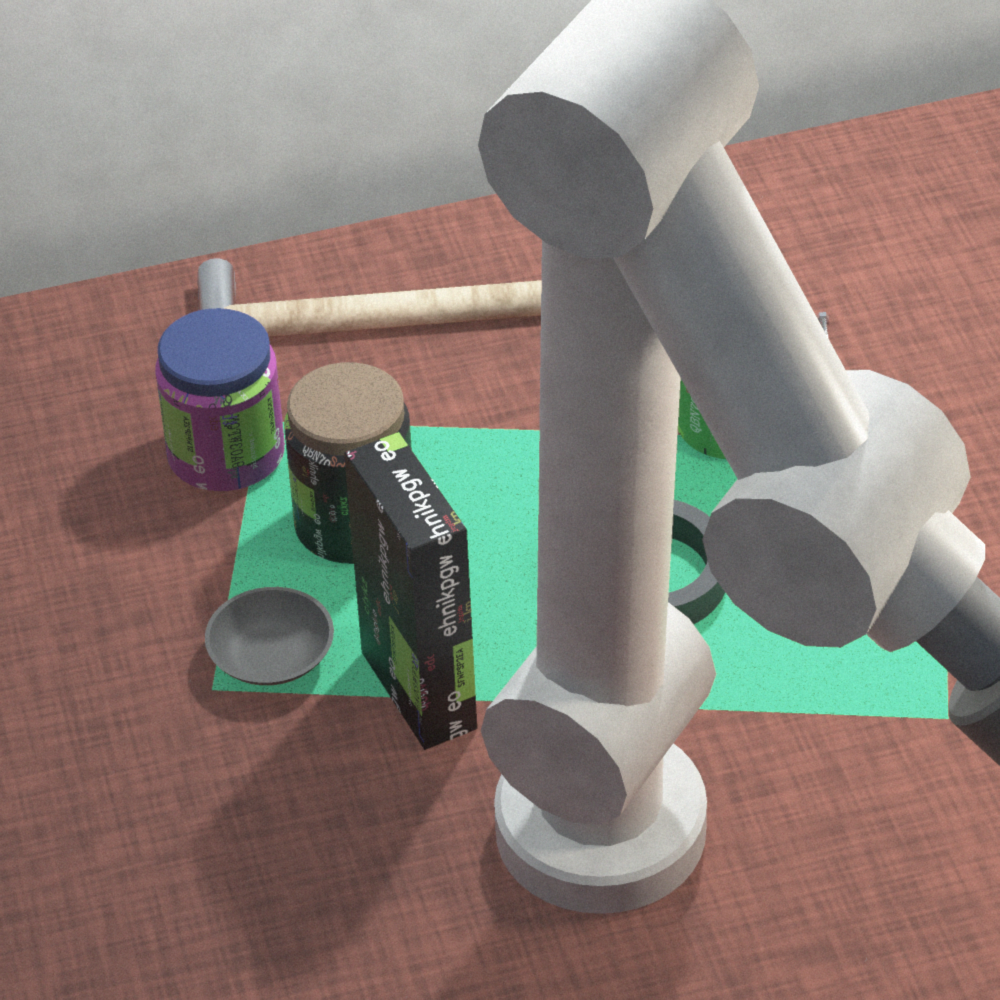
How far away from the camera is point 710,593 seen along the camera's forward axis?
7.318 ft

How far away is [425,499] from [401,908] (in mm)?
250

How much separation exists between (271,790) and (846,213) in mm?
670

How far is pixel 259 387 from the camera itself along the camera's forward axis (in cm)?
228.2

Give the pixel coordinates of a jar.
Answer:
(320, 442)

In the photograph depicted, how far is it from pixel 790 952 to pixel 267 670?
0.398 m

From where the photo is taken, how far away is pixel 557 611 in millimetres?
1932

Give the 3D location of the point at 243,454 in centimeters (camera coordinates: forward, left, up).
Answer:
(230.8, 17.3, 3.1)

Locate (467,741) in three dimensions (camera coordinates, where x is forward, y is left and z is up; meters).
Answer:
(2.174, 0.021, -0.153)

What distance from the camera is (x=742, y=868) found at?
209.7cm

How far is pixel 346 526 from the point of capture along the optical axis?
2252 millimetres

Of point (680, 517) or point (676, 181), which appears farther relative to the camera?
point (680, 517)

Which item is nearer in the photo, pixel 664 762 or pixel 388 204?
pixel 664 762

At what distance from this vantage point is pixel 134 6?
260.3 cm

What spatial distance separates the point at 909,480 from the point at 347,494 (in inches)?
23.03

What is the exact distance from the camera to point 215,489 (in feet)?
7.637

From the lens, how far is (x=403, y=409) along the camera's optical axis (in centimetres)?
222.9

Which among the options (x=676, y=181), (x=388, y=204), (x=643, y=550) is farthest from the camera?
(x=388, y=204)
